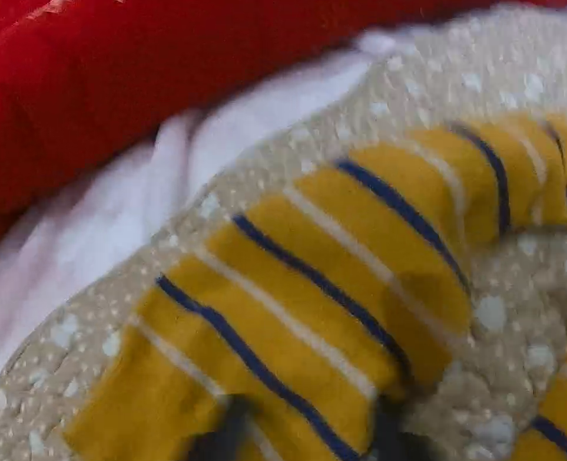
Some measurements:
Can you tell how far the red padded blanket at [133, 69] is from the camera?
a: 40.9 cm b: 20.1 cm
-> b
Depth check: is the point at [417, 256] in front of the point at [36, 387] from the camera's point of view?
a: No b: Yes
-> b
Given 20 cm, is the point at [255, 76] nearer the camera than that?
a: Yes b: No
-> b
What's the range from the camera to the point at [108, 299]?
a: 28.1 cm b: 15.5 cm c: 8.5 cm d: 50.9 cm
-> b
